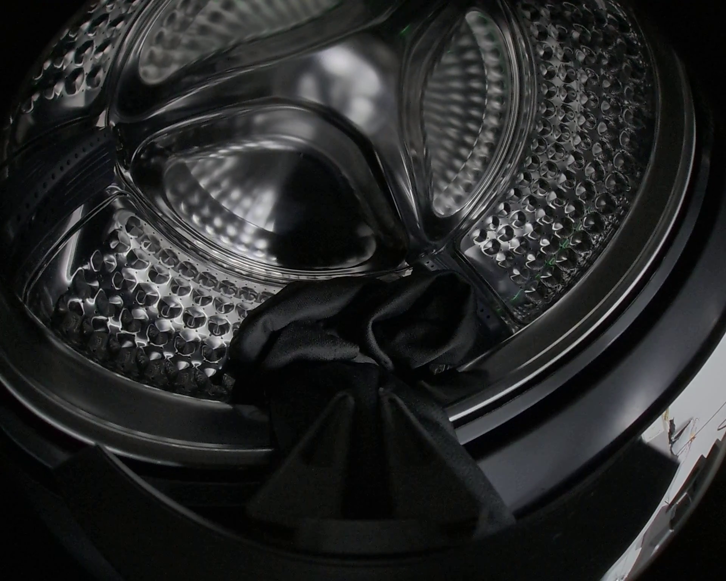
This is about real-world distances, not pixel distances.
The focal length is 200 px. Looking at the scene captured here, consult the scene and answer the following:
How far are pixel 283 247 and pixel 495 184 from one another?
329 millimetres

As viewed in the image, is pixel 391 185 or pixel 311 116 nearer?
pixel 311 116

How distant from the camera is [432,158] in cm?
19.6

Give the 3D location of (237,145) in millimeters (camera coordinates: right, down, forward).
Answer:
(-118, -137, 140)

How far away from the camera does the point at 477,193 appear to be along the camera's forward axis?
0.258 meters

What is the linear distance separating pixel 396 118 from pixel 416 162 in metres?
0.055

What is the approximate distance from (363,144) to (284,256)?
0.592ft

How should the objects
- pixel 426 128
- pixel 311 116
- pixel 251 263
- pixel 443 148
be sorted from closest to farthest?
1. pixel 311 116
2. pixel 426 128
3. pixel 443 148
4. pixel 251 263

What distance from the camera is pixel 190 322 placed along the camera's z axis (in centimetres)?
15.6

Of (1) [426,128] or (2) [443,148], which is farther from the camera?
(2) [443,148]

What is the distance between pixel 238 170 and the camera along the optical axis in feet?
0.525

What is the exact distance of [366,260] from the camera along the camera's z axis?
0.994 feet

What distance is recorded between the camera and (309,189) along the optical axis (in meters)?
0.198

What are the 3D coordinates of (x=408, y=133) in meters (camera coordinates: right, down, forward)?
(0.046, -0.155, 0.160)

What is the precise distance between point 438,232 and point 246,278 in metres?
0.291

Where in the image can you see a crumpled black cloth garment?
(363,356)

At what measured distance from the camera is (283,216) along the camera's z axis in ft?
0.721

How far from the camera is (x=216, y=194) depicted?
0.573ft
